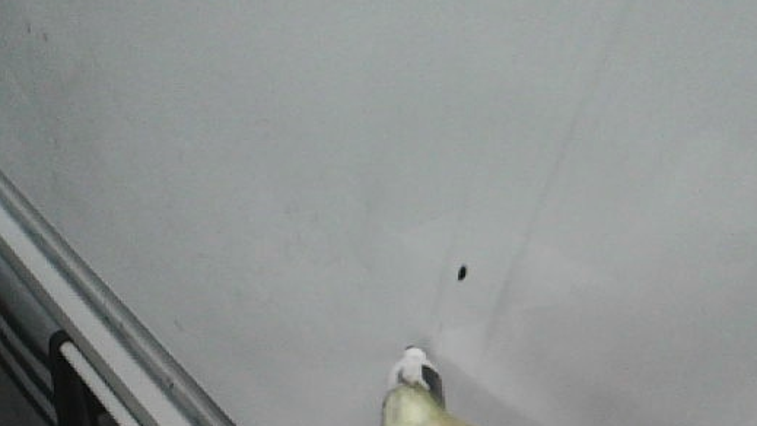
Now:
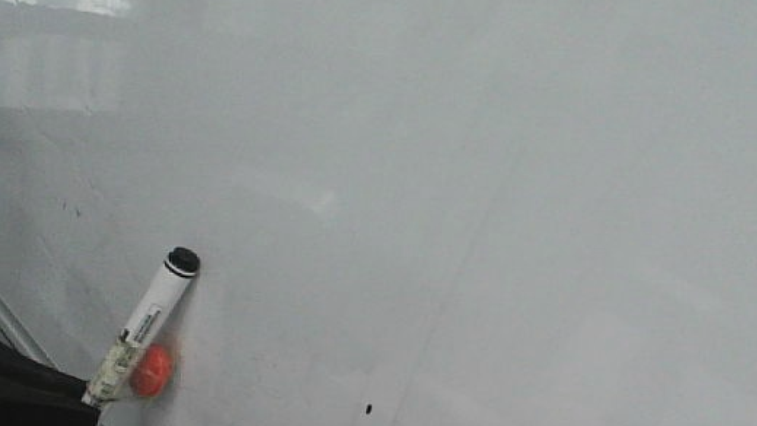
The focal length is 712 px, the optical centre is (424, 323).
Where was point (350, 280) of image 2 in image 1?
[414, 74]
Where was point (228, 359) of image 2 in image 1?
[253, 215]
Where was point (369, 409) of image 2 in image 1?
[463, 272]
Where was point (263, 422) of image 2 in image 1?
[308, 297]
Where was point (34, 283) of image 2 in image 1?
[20, 138]
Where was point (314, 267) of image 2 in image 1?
[356, 61]
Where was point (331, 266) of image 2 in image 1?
[382, 54]
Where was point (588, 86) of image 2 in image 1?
out of view
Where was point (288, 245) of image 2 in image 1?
[313, 32]
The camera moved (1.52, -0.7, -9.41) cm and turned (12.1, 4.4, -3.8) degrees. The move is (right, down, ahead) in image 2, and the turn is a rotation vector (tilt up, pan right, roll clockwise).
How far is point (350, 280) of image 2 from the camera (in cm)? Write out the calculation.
Match in image 1: (414, 74)
Lens distortion: small
Corrected for the turn = (414, 74) rotated by (-12.1, -4.4, 3.8) degrees = (372, 231)
Shift in y = 231 - 280 = -49 px
Pixels from centre = 231 - 323 = -92 px
Depth = (focal length * move down - pixels from centre * move ahead) / shift = (712 * (-0.7) - (-92) * (-9.41)) / (-49) = (-498.4 - 865.72) / (-49) = -1364.12 / (-49) = 27.8 cm
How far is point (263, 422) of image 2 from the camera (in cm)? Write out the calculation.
Match in image 1: (308, 297)
Lens distortion: small
Corrected for the turn = (308, 297) rotated by (-12.1, -4.4, 3.8) degrees = (246, 440)
Shift in y = 440 - 422 = 18 px
Pixels from centre = 440 - 323 = 117 px
Depth = (focal length * move down - pixels from centre * move ahead) / shift = (712 * (-0.7) - 117 * (-9.41)) / 18 = (-498.4 - (-1100.97)) / 18 = 602.57 / 18 = 33.5 cm
